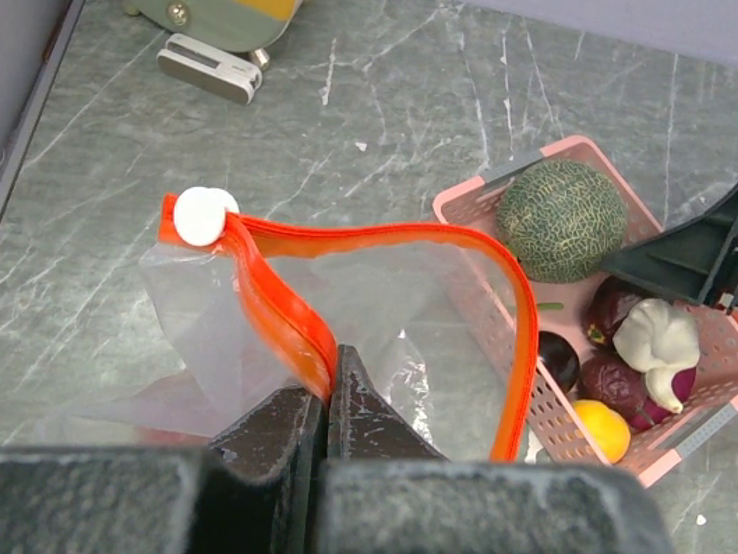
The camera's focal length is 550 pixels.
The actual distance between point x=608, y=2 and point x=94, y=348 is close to 75.5 centimetres.
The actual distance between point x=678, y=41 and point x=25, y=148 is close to 84.6 centimetres.
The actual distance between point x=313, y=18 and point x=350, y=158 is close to 20.4 centimetres.
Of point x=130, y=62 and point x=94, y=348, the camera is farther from point x=130, y=62.
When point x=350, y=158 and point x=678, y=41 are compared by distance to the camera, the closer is point x=350, y=158.
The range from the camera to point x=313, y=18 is 66.6 centimetres.
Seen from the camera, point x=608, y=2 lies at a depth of 73.7 centimetres.
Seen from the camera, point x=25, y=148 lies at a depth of 51.9 centimetres.
